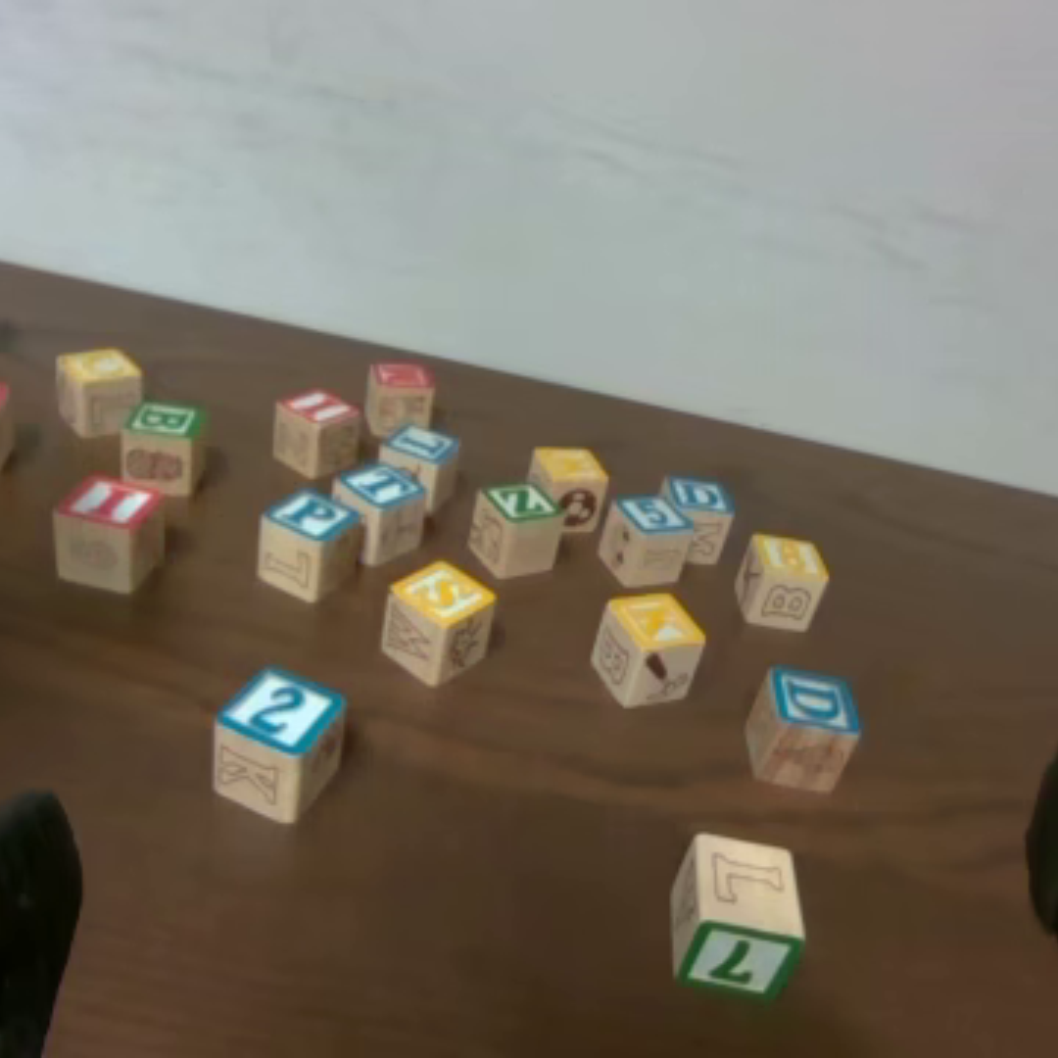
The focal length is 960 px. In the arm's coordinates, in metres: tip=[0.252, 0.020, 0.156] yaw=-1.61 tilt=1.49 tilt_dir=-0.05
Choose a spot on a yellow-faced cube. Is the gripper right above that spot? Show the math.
Yellow-faced cube: at (439, 618)
Going straight down, the gripper lands: below the image
Error right in the image ≈ -0.017 m
Error up in the image ≈ 0.218 m
Image right, in the arm's axes = (cos(yaw), sin(yaw)) = (cos(-1.61), sin(-1.61)) = (-0.039, -0.999)
Image up, in the arm's axes = (-sin(yaw), cos(yaw)) = (0.999, -0.039)
Move = error right · image right + error up · image up = -0.017 · (-0.039, -0.999) + 0.218 · (0.999, -0.039) = (0.218, 0.008) m
Target = tip + move = (0.252, 0.020) + (0.218, 0.008) = (0.470, 0.028) m
Length of the move = √(0.218² + 0.008²) = 0.218 m
Lined up (within 0.02 m)? 0.218 ≥ 0.02, so no
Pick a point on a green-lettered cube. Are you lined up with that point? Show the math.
Green-lettered cube: at (739, 936)
Going straight down, the gripper lands: below the image
Error right in the image ≈ 0.079 m
Error up in the image ≈ 0.107 m
Image right, in the arm's axes = (cos(yaw), sin(yaw)) = (cos(-1.61), sin(-1.61)) = (-0.039, -0.999)
Image up, in the arm's axes = (-sin(yaw), cos(yaw)) = (0.999, -0.039)
Move = error right · image right + error up · image up = 0.079 · (-0.039, -0.999) + 0.107 · (0.999, -0.039) = (0.104, -0.083) m
Target = tip + move = (0.252, 0.020) + (0.104, -0.083) = (0.356, -0.063) m
Length of the move = √(0.104² + (-0.083)²) = 0.133 m
Lined up (within 0.02 m)? 0.133 ≥ 0.02, so no
